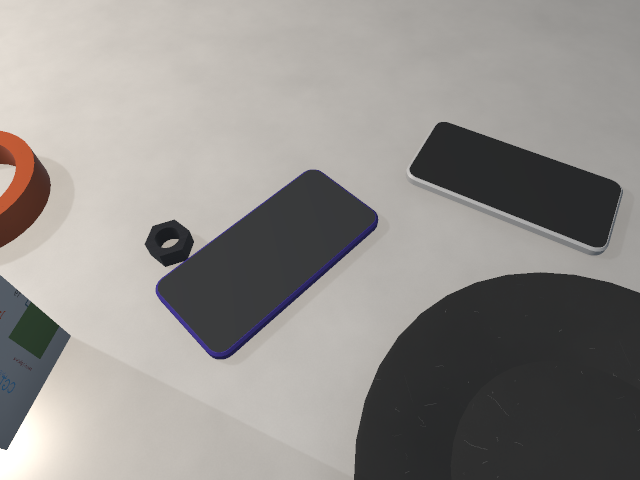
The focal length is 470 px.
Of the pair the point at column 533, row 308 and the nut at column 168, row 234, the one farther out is the nut at column 168, row 234.
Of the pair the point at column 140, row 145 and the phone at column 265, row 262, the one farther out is the point at column 140, row 145.
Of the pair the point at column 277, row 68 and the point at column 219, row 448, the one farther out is the point at column 277, row 68.
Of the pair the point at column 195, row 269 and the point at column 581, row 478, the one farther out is the point at column 195, row 269.
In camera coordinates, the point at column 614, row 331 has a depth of 27.1 centimetres.
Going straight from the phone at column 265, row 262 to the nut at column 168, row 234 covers 7.2 centimetres.
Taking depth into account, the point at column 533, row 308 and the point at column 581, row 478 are 8.9 centimetres apart.
